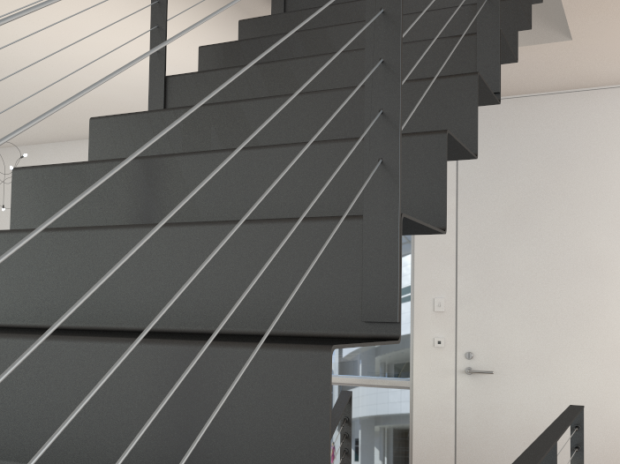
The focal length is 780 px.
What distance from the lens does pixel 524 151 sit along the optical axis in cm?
414

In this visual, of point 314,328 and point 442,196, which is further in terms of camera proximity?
point 442,196

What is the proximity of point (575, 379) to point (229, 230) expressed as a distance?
3222mm

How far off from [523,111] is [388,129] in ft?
10.9

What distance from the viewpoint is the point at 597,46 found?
345 centimetres

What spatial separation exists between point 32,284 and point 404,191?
629 mm

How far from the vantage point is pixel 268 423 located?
0.81m

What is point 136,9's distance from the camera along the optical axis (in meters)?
3.04

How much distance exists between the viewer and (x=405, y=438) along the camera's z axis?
432 cm

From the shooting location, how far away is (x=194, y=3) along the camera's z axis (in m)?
2.98

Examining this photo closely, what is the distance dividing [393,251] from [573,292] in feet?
10.5

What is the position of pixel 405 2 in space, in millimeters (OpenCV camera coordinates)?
(282, -680, 2379)

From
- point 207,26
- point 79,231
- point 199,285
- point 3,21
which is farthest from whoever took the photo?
point 207,26

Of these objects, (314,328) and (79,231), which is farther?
(79,231)

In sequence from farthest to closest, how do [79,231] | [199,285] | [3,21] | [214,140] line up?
[214,140] → [79,231] → [199,285] → [3,21]

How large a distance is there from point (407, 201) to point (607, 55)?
8.70 ft

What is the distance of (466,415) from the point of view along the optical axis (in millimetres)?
4107

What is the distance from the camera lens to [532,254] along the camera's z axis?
13.4 feet

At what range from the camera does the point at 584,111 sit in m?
4.05

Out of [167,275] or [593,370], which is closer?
[167,275]

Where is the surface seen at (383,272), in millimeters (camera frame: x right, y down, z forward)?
(95, 53, 1022)

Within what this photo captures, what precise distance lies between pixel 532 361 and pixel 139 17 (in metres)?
2.52

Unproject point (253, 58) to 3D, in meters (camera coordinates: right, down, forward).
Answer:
(-0.17, -0.50, 2.28)
